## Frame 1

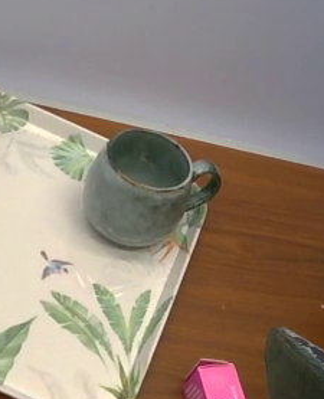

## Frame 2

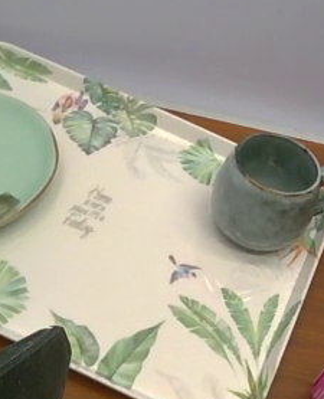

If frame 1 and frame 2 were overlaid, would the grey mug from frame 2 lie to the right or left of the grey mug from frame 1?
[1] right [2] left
1
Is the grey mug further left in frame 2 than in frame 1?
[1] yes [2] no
2
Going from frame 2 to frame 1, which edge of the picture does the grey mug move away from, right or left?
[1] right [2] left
1
